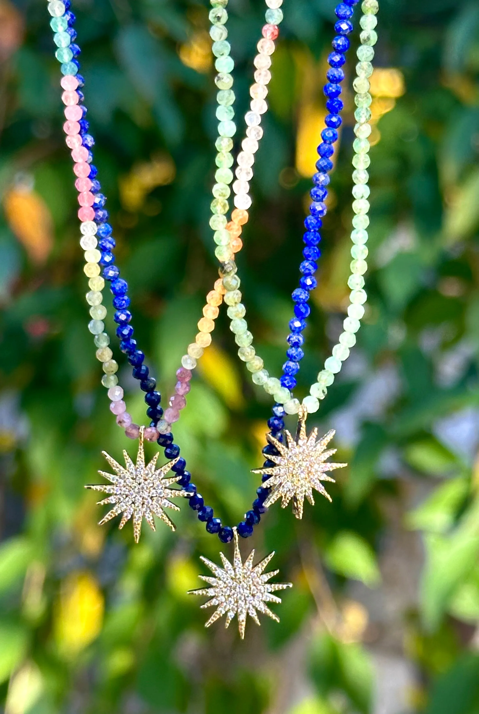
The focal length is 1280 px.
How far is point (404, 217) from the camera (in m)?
0.381
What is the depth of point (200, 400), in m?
0.360
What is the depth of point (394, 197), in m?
0.377
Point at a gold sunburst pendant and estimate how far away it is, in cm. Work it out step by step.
Location: (138, 490)
Opposite edges: (105, 452), (172, 529)
Apparent span = sqrt((172 - 105)**2 + (529 - 452)**2) = 102 px
Real span ~ 2.1 cm
Distance from the camera = focal length * real span / apparent span = 1280 * 2.1 / 102 = 26.4 cm
